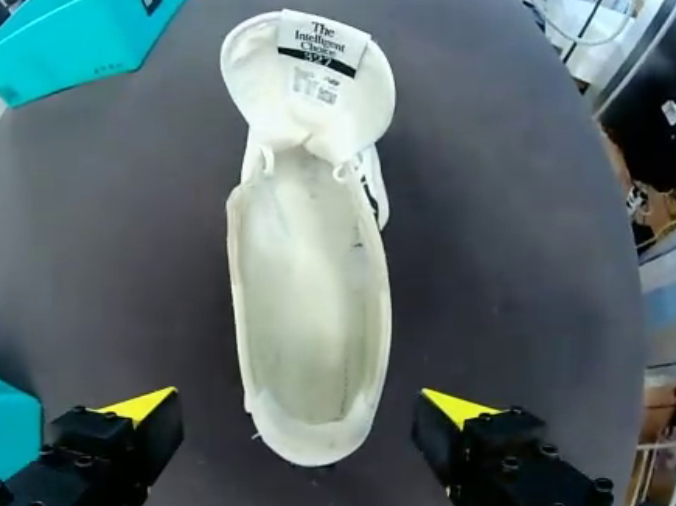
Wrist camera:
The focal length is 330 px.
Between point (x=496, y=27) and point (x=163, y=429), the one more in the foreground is point (x=163, y=429).
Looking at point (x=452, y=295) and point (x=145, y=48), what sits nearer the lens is point (x=452, y=295).
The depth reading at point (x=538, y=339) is 24.4 centimeters.
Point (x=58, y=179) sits 26.7 centimeters from the camera.
